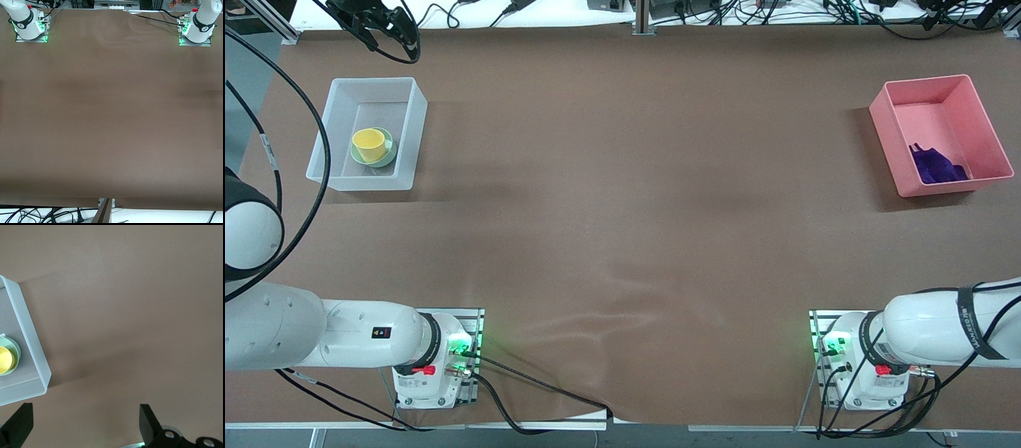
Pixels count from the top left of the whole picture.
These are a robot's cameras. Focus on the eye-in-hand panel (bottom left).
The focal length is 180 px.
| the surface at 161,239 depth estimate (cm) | 51.4 |
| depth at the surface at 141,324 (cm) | 56.0 |
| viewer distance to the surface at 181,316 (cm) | 56.6 |
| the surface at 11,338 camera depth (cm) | 53.2 |
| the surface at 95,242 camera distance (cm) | 49.9 |
